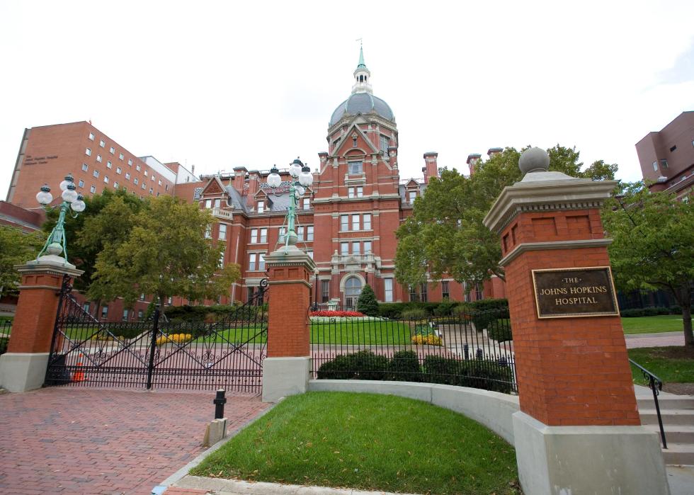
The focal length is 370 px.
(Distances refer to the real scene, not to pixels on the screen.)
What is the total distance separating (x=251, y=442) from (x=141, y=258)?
87.8 ft

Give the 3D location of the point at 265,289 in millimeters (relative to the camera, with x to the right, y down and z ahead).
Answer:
(-2224, 1136, 10102)

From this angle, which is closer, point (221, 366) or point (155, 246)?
point (221, 366)

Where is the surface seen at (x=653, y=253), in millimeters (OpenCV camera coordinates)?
(8747, 161, 10586)

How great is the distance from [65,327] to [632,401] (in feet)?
45.5

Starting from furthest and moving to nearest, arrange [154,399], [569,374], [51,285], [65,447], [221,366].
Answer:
[221,366], [51,285], [154,399], [65,447], [569,374]

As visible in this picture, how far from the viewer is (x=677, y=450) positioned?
5.47m

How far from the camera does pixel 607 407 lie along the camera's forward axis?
3953mm

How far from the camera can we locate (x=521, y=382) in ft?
15.4

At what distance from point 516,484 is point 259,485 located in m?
3.11

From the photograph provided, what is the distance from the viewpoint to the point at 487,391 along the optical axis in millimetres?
6719

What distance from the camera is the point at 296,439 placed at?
557 centimetres

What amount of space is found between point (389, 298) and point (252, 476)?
3508cm

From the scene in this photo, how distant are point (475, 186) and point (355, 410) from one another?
69.3ft

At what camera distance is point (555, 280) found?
432cm

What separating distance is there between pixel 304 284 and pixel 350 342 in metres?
7.83

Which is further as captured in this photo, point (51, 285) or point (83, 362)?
point (83, 362)

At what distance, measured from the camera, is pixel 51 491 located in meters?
4.35

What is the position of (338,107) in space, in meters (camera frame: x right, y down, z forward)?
(-1.35, -21.27, 56.66)

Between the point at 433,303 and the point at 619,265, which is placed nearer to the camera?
the point at 619,265

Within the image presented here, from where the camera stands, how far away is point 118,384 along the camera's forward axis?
36.3 ft

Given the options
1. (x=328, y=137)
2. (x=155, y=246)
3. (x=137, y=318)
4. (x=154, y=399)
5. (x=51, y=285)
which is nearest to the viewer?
(x=154, y=399)

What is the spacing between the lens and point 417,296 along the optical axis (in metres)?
40.1
